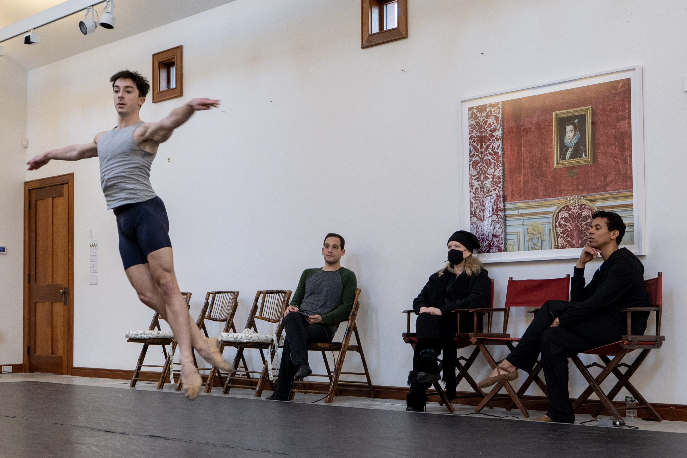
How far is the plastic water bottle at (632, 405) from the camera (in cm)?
387.5
